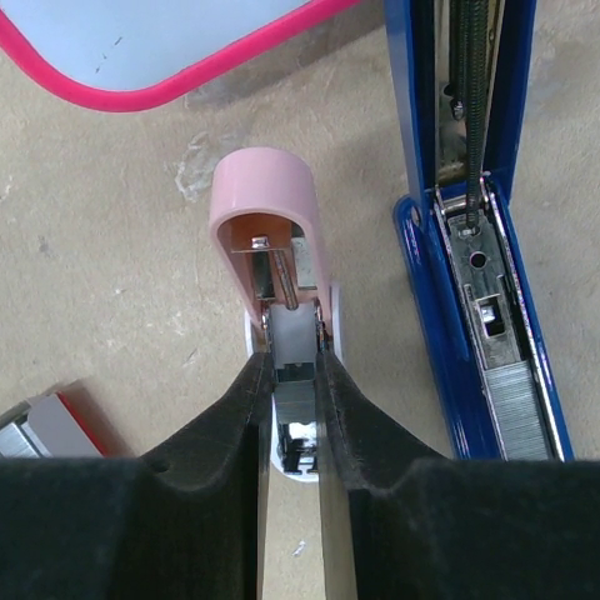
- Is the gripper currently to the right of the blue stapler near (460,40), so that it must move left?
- No.
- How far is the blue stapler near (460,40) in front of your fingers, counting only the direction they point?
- 2.1 centimeters.
